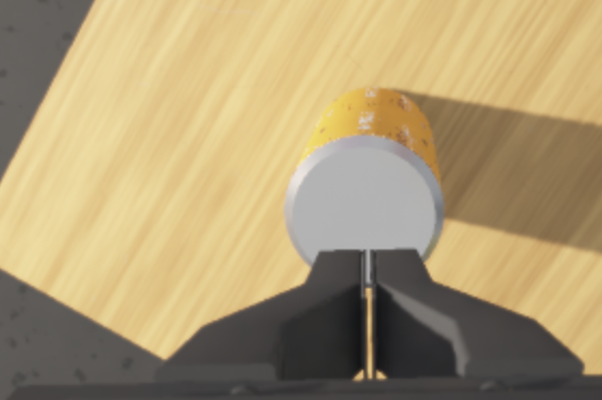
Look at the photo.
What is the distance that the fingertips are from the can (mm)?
roughly 150 mm

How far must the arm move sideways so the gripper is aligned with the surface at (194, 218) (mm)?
That's 98 mm to the left.

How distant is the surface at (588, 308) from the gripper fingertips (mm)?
I estimate 323 mm.

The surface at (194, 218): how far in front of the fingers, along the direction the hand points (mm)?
About 278 mm along the axis.

